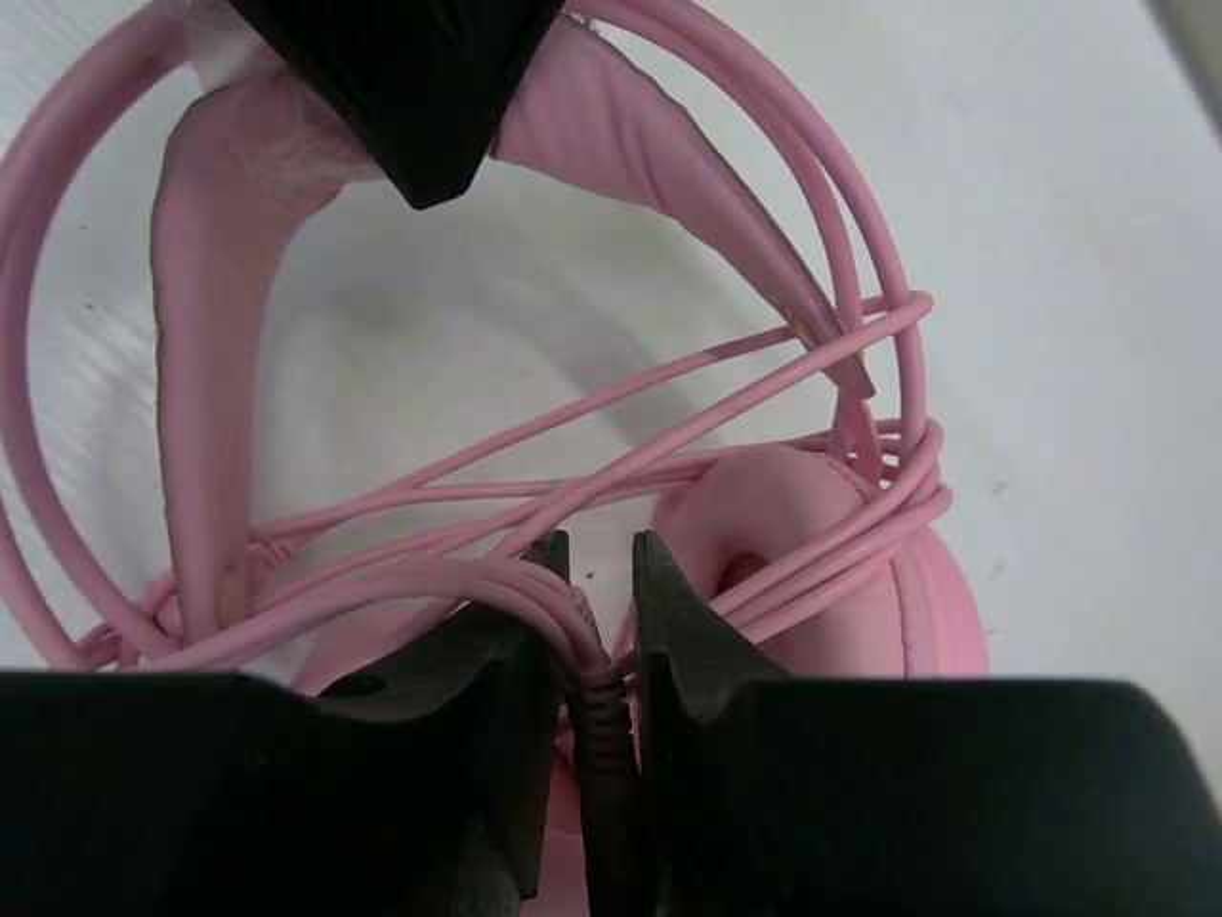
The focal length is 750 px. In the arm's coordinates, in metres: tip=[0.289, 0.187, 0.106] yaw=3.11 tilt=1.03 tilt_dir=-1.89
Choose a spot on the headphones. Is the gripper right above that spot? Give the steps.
Headphones: pixel (825, 581)
Going straight down, the gripper lands at: (491, 540)
Error right in the picture: about 0.039 m
Error up in the picture: about -0.007 m
Picture right, in the arm's axes = (cos(yaw), sin(yaw)) = (cos(3.11), sin(3.11)) = (-1.000, 0.032)
Picture up, in the arm's axes = (-sin(yaw), cos(yaw)) = (-0.032, -1.000)
Move = error right * picture right + error up * picture up = 0.039 * (-1.000, 0.032) + (-0.007) * (-0.032, -1.000) = (-0.039, 0.008) m
New position = tip + move = (0.289, 0.187) + (-0.039, 0.008) = (0.250, 0.195) m
Distance to move = sqrt((-0.039)^2 + 0.008^2) = 0.040 m
Lined up (within 0.02 m)? 0.040 >= 0.02, so no
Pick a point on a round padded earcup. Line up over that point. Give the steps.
Round padded earcup: pixel (766, 501)
Going straight down, the gripper lands at: (491, 540)
Error right in the picture: about 0.049 m
Error up in the picture: about 0.011 m
Picture right, in the arm's axes = (cos(yaw), sin(yaw)) = (cos(3.11), sin(3.11)) = (-1.000, 0.032)
Picture up, in the arm's axes = (-sin(yaw), cos(yaw)) = (-0.032, -1.000)
Move = error right * picture right + error up * picture up = 0.049 * (-1.000, 0.032) + 0.011 * (-0.032, -1.000) = (-0.049, -0.009) m
New position = tip + move = (0.289, 0.187) + (-0.049, -0.009) = (0.240, 0.178) m
Distance to move = sqrt((-0.049)^2 + (-0.009)^2) = 0.050 m
Lined up to begin with (within 0.02 m)? 0.050 >= 0.02, so no
